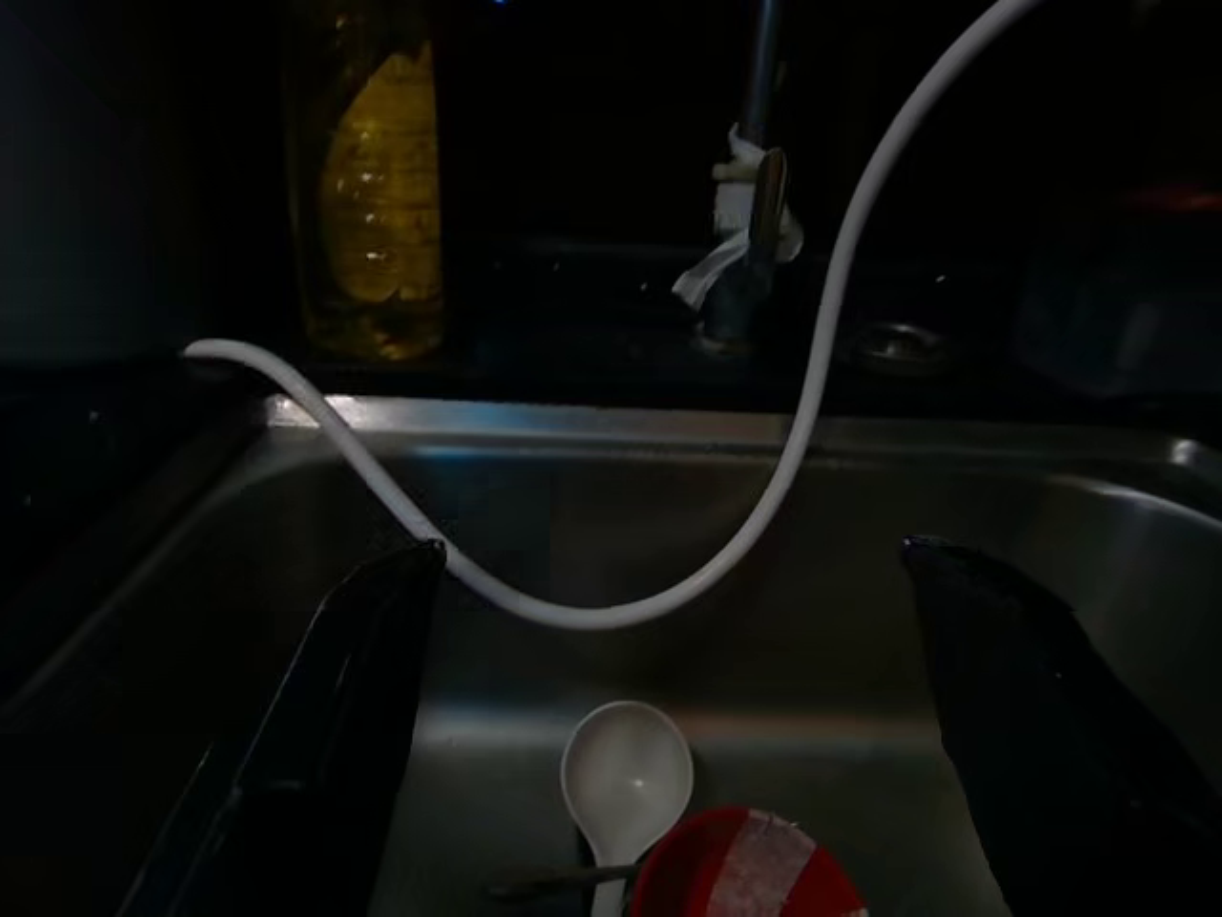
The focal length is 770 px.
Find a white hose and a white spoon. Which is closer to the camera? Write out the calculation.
White hose: at (489, 583), depth ≈ 39.1 cm
White spoon: at (625, 765), depth ≈ 44.7 cm
Depths: 39.1 < 44.7
Closer to the camera: white hose
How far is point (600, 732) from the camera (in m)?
0.449
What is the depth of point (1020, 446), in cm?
43.0
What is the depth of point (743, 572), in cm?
43.3
